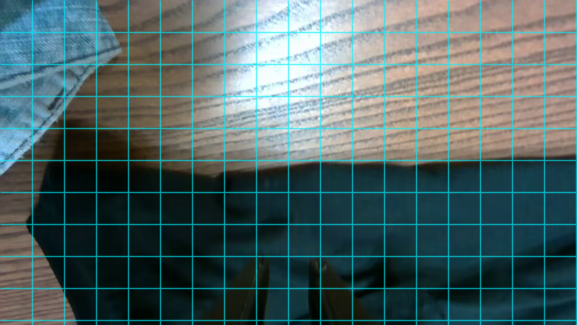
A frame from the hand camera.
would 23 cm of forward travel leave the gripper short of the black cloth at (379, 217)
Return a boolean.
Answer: False
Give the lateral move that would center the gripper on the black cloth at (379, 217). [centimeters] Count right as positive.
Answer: +6.2
